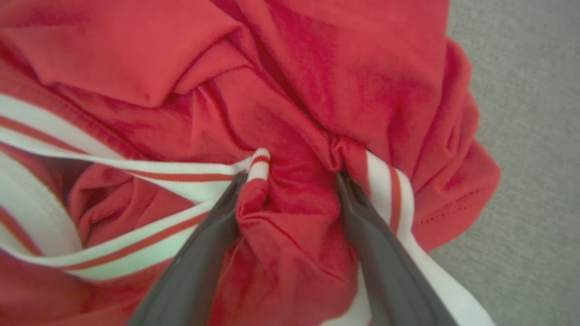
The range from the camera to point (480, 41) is 9.4cm.
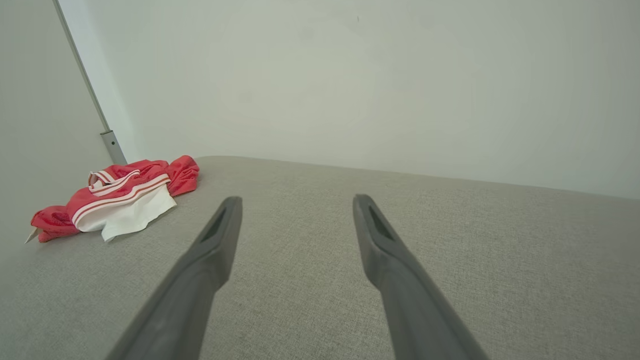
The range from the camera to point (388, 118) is 60.6cm.
